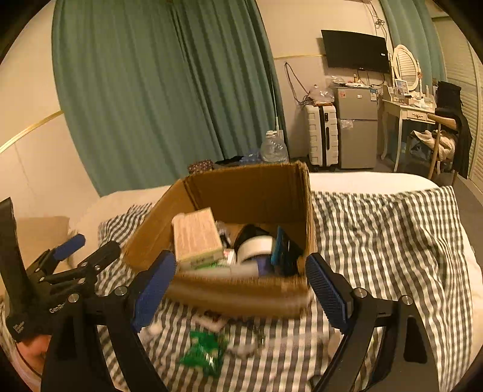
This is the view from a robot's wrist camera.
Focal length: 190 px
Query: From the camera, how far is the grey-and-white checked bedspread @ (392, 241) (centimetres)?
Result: about 26.7 cm
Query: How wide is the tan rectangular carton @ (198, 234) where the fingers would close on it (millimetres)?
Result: about 76 mm
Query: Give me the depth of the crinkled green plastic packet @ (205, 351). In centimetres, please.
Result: about 21.3 cm
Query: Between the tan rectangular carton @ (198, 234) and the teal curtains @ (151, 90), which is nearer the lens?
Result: the tan rectangular carton
